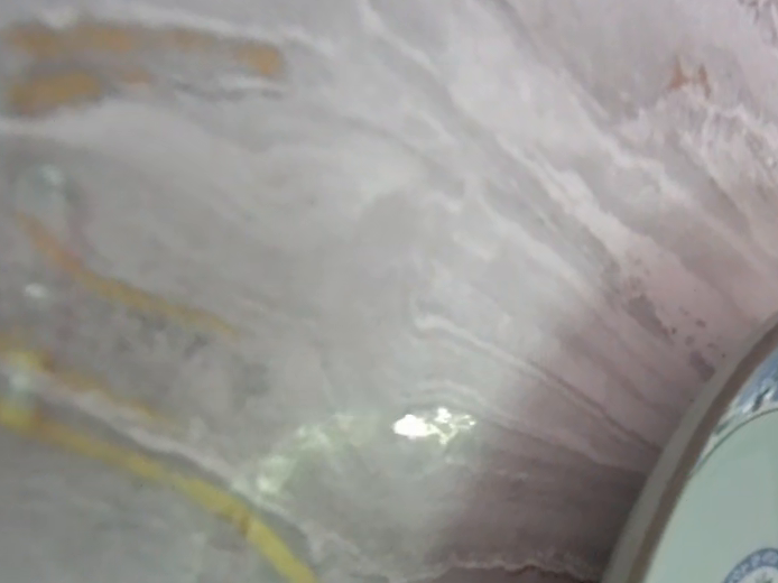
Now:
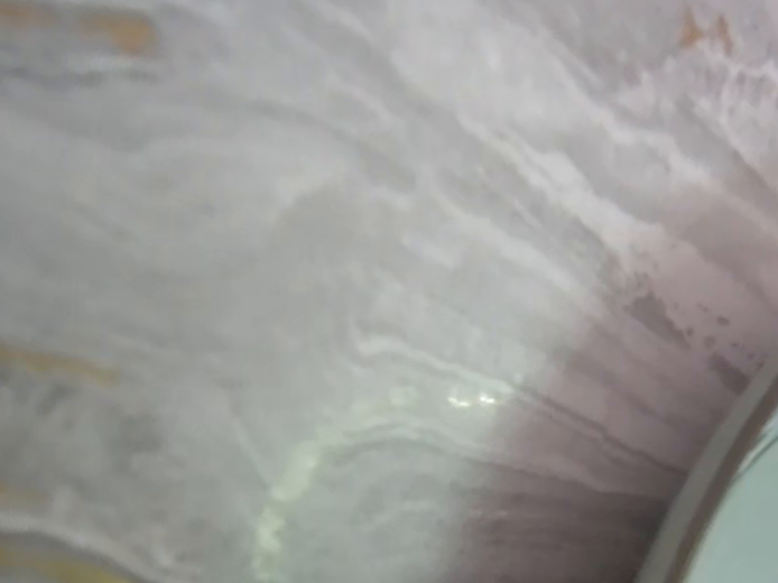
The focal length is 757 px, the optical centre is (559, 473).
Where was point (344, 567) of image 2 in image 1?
[399, 508]
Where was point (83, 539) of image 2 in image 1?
[208, 463]
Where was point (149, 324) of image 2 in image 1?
[265, 291]
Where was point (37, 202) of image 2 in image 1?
[192, 188]
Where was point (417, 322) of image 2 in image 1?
[462, 305]
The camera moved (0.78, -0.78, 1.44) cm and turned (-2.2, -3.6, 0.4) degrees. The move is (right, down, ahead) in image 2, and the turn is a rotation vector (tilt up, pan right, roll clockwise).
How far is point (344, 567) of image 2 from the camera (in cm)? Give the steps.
Match in image 1: (399, 508)
Lens distortion: small
With the camera's turn undone = (399, 508) rotated by (2.2, 3.6, -0.4) degrees = (448, 480)
Parallax in x = 448 - 344 = 104 px
Pixels from centre = 448 - 559 = -111 px
Depth = (focal length * move right - pixels from centre * move ahead) / parallax = (757 * 0.78 - (-111) * 1.44) / 104 = (590.46 - (-159.84)) / 104 = 750.3 / 104 = 7.2 cm
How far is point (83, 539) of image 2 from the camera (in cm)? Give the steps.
Match in image 1: (208, 463)
Lens distortion: small
With the camera's turn undone = (208, 463) rotated by (2.2, 3.6, -0.4) degrees = (264, 437)
Parallax in x = 264 - 83 = 181 px
Pixels from centre = 264 - 559 = -295 px
Depth = (focal length * move right - pixels from centre * move ahead) / parallax = (757 * 0.78 - (-295) * 1.44) / 181 = (590.46 - (-424.8)) / 181 = 1015.26 / 181 = 5.6 cm
